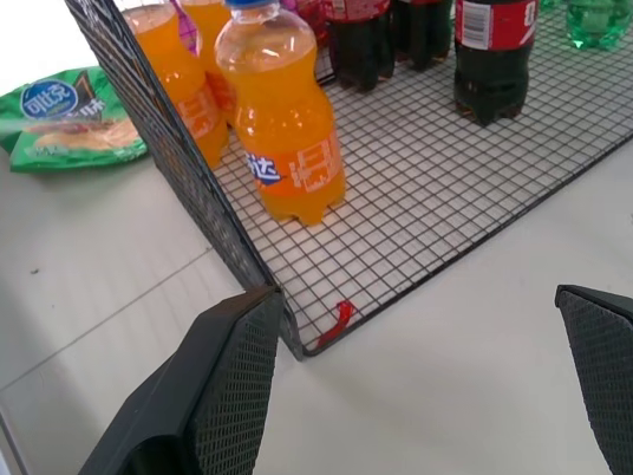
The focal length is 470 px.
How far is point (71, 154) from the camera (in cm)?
39.6
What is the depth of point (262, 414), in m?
0.087
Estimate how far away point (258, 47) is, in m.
0.246
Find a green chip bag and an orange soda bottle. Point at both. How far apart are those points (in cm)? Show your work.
Green chip bag: at (66, 119), depth ≈ 43.0 cm
Orange soda bottle: at (281, 110), depth ≈ 26.5 cm
Gap across the image ≈ 24.1 cm
Depth gap = 43.0 - 26.5 = 16.5 cm
Straight-line distance = √(gap across the image² + depth gap²) = √(24.1² + 16.5²) = 29.2 cm
